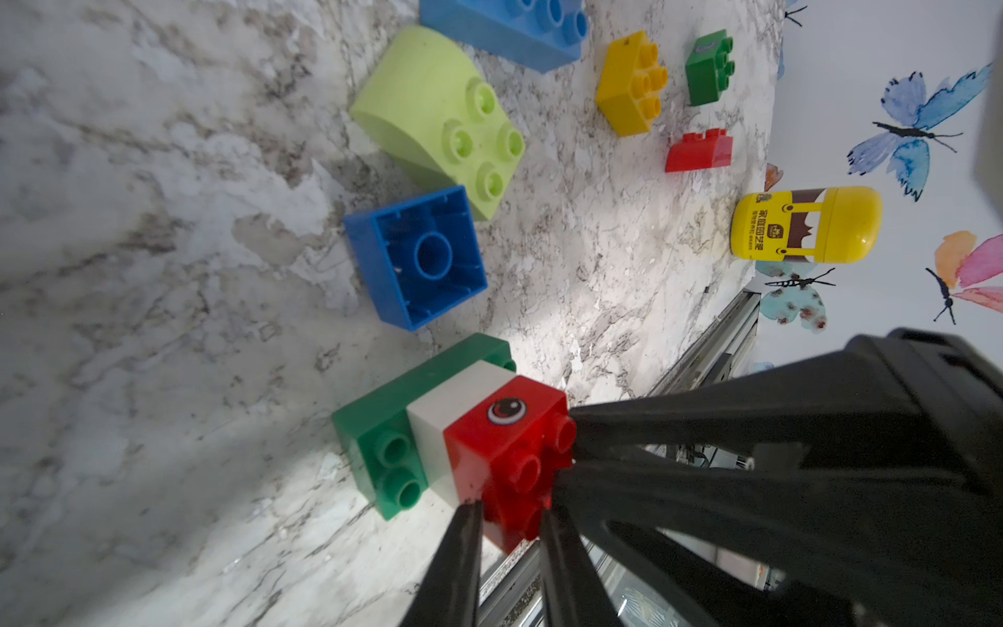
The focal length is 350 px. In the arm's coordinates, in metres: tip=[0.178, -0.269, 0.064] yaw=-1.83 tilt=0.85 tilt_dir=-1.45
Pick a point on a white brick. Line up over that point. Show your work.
White brick: at (434, 430)
Where the gripper would land: (506, 518)
Offset right in the image ≈ -0.009 m
Offset up in the image ≈ 0.020 m
Image right, in the arm's axes = (cos(yaw), sin(yaw)) = (cos(-1.83), sin(-1.83)) = (-0.256, -0.967)
Image up, in the arm's axes = (-sin(yaw), cos(yaw)) = (0.967, -0.256)
Move = offset right × image right + offset up × image up = -0.009 × (-0.256, -0.967) + 0.020 × (0.967, -0.256) = (0.022, 0.004) m
New position = tip + move = (0.178, -0.269) + (0.022, 0.004) = (0.200, -0.265) m
Distance to move = √(0.022² + 0.004²) = 0.022 m
Lined up before the move (within 0.02 m)? 0.022 ≥ 0.02, so no
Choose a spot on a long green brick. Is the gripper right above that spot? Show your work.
Long green brick: at (378, 422)
Where the gripper would land: (506, 518)
Offset right in the image ≈ -0.017 m
Offset up in the image ≈ 0.020 m
Image right, in the arm's axes = (cos(yaw), sin(yaw)) = (cos(-1.83), sin(-1.83)) = (-0.256, -0.967)
Image up, in the arm's axes = (-sin(yaw), cos(yaw)) = (0.967, -0.256)
Move = offset right × image right + offset up × image up = -0.017 × (-0.256, -0.967) + 0.020 × (0.967, -0.256) = (0.024, 0.011) m
New position = tip + move = (0.178, -0.269) + (0.024, 0.011) = (0.202, -0.258) m
Distance to move = √(0.024² + 0.011²) = 0.026 m
Lined up (within 0.02 m)? 0.026 ≥ 0.02, so no
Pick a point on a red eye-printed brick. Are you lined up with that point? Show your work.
Red eye-printed brick: at (504, 451)
Where the gripper would land: (506, 518)
Offset right in the image ≈ -0.005 m
Offset up in the image ≈ 0.022 m
Image right, in the arm's axes = (cos(yaw), sin(yaw)) = (cos(-1.83), sin(-1.83)) = (-0.256, -0.967)
Image up, in the arm's axes = (-sin(yaw), cos(yaw)) = (0.967, -0.256)
Move = offset right × image right + offset up × image up = -0.005 × (-0.256, -0.967) + 0.022 × (0.967, -0.256) = (0.023, -0.001) m
New position = tip + move = (0.178, -0.269) + (0.023, -0.001) = (0.201, -0.270) m
Distance to move = √(0.023² + (-0.001)²) = 0.023 m
Lined up (within 0.02 m)? 0.023 ≥ 0.02, so no
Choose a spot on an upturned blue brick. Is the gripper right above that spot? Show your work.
Upturned blue brick: at (416, 257)
Where the gripper would land: (506, 518)
Offset right in the image ≈ -0.005 m
Offset up in the image ≈ 0.065 m
Image right, in the arm's axes = (cos(yaw), sin(yaw)) = (cos(-1.83), sin(-1.83)) = (-0.256, -0.967)
Image up, in the arm's axes = (-sin(yaw), cos(yaw)) = (0.967, -0.256)
Move = offset right × image right + offset up × image up = -0.005 × (-0.256, -0.967) + 0.065 × (0.967, -0.256) = (0.064, -0.012) m
New position = tip + move = (0.178, -0.269) + (0.064, -0.012) = (0.242, -0.281) m
Distance to move = √(0.064² + (-0.012)²) = 0.065 m
Lined up (within 0.02 m)? 0.065 ≥ 0.02, so no
